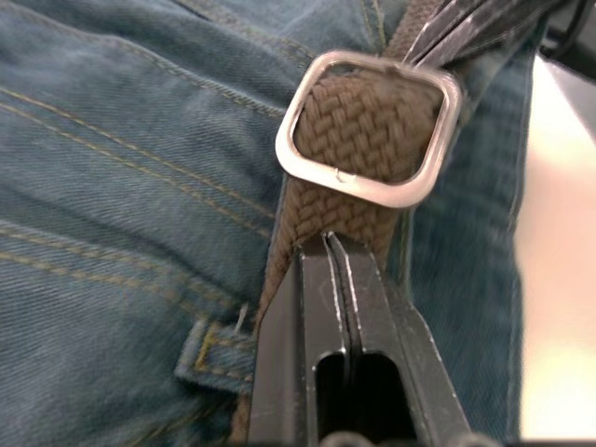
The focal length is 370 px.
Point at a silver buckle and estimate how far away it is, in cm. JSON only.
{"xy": [402, 195], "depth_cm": 9.1}
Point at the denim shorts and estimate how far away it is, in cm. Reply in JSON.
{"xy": [143, 106], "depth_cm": 11.9}
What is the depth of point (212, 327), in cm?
8.9
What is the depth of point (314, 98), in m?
0.10
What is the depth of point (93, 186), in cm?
10.1
